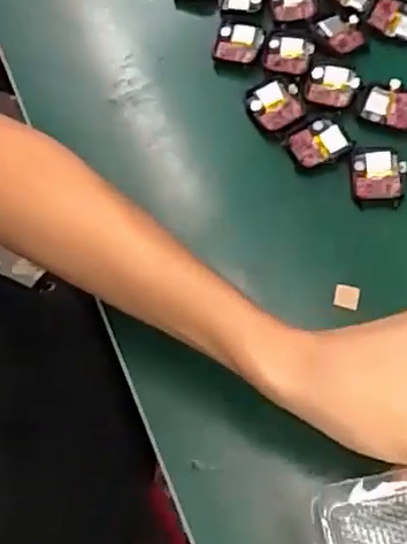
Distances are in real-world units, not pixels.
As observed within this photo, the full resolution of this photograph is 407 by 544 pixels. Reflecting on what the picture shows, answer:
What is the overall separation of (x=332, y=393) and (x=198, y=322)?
8.0cm

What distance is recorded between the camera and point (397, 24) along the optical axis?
532mm

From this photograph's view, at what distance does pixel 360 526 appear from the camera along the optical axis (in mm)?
317

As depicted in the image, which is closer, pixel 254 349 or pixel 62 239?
pixel 254 349

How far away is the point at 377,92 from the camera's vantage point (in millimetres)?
509

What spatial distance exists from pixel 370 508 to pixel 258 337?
0.095m

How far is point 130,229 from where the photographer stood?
1.253 feet

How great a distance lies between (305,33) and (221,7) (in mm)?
75

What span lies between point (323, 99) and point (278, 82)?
0.121ft

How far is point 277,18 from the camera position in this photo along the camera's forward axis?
1.779ft

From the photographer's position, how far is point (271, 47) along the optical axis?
1.751ft

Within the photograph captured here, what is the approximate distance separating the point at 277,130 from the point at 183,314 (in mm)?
199

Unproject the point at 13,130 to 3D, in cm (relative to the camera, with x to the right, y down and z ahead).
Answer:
(-11.5, -8.6, 42.1)

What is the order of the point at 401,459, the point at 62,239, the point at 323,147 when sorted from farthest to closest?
the point at 323,147 > the point at 62,239 > the point at 401,459

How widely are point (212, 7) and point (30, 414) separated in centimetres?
34.5

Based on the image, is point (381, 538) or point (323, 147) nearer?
point (381, 538)

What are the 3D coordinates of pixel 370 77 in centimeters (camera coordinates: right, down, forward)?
(12.6, -14.7, 51.4)

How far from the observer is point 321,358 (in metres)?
0.334

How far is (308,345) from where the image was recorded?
34.0 centimetres

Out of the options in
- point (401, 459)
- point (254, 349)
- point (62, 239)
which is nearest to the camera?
point (401, 459)

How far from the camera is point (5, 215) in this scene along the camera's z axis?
405mm

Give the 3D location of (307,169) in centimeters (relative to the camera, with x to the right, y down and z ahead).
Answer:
(7.6, -7.5, 50.0)
